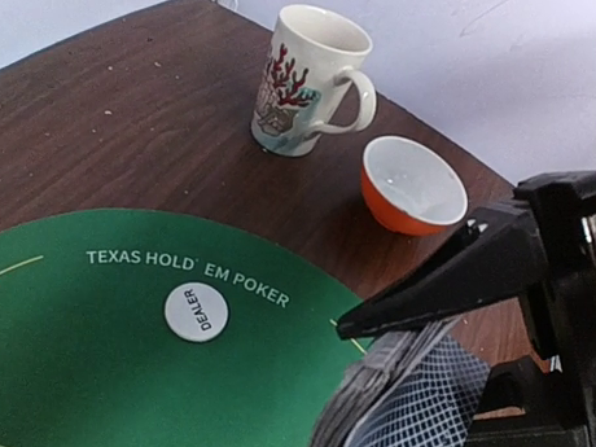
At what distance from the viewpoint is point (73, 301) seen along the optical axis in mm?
286

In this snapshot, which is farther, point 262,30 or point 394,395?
point 262,30

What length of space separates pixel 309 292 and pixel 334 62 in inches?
7.80

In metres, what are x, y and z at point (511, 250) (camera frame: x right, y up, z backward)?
(0.061, -0.007, -0.114)

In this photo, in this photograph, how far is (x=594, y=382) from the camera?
109 millimetres

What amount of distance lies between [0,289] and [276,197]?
0.845ft

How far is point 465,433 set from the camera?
13.1 cm

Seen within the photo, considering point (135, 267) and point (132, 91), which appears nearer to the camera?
point (135, 267)

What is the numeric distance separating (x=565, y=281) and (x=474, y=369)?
0.214ft

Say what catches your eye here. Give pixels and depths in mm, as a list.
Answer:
- white dealer disc [196,311]: 311 mm

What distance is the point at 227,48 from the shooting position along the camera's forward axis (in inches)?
22.20

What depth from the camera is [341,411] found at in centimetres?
10.0

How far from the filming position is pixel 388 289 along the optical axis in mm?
161

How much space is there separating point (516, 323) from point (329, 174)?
0.842 feet

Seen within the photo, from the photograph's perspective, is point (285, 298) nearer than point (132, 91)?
Yes

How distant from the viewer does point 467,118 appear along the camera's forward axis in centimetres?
62.1

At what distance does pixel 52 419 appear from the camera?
0.231 m

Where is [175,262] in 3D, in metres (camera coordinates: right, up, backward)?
(-0.097, -0.030, -0.335)
